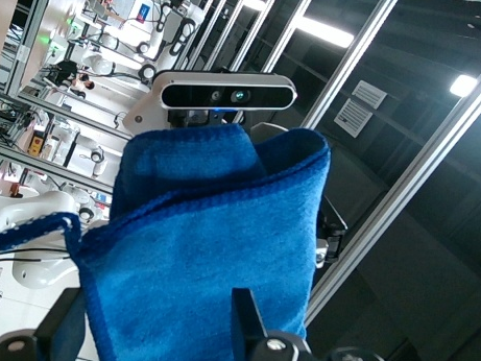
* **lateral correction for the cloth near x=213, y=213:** right
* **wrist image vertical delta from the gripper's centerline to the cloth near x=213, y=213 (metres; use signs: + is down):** -0.04
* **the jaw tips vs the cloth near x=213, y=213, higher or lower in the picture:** lower
